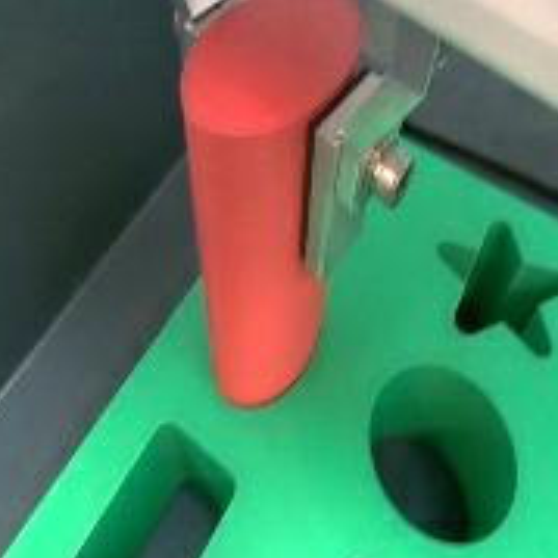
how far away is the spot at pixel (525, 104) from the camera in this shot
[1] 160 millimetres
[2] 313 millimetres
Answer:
[2]
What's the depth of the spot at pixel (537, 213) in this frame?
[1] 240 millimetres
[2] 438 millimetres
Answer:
[1]
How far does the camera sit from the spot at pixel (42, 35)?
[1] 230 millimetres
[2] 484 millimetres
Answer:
[1]
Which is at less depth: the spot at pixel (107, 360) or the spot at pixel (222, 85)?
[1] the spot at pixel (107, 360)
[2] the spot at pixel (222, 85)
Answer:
[2]
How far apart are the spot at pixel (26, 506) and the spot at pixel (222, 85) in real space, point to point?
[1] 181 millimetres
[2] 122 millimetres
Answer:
[1]
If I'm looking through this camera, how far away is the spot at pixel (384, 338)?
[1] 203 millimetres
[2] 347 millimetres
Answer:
[1]
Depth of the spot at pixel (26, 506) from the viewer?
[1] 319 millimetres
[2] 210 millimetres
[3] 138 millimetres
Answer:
[2]
